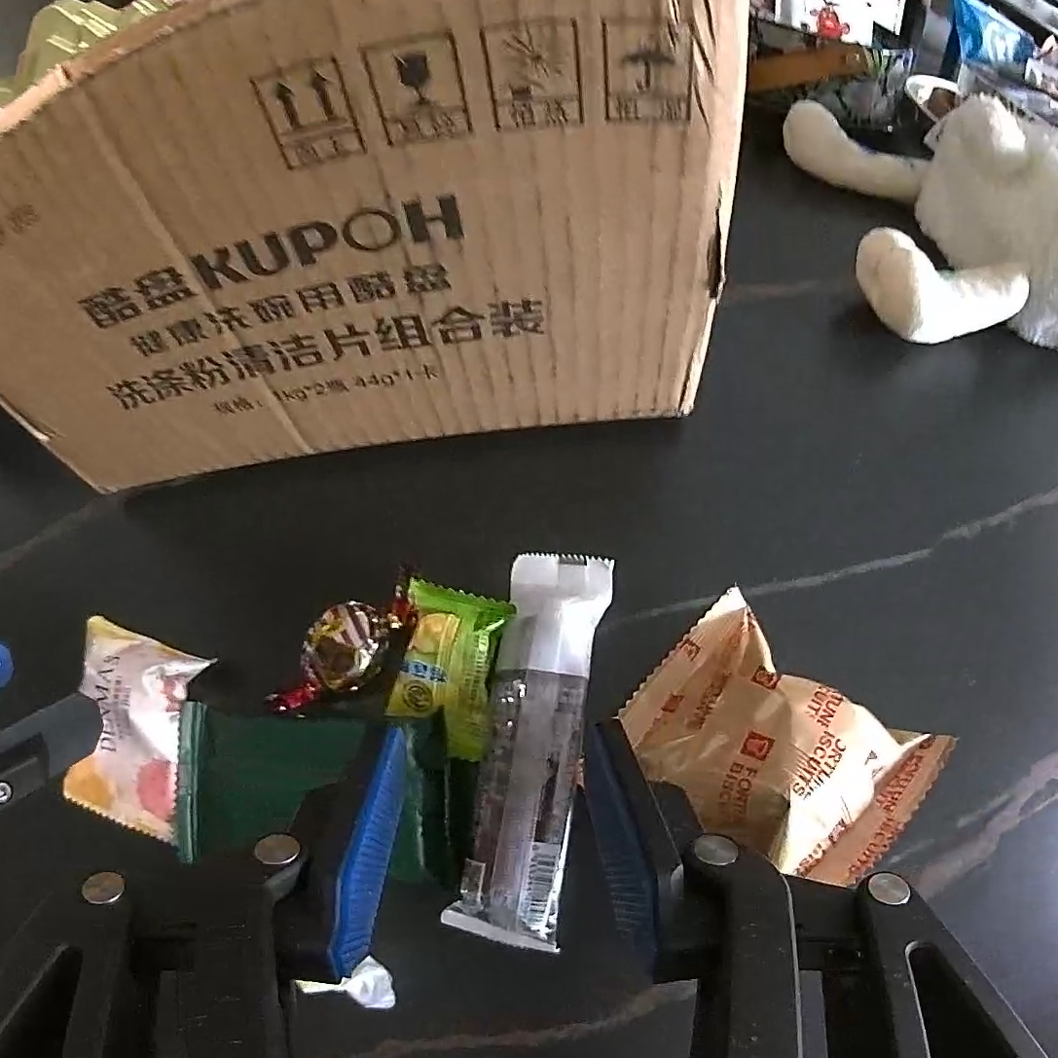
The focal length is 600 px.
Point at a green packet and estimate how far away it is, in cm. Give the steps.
Pixel: (445, 671)
Edge pixels: (401, 661), (488, 678)
Size in pixels = √((488 - 401)² + (678 - 661)²) = 89 px
Physical size ≈ 2.5 cm
Distance from the camera = focal length · physical size / size in pixels = 600 · 2.5 / 89 = 16.9 cm
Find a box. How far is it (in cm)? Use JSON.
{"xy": [407, 183], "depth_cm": 10.4}
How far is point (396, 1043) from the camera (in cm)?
13.4
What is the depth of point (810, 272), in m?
0.213
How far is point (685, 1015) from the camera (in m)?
0.128
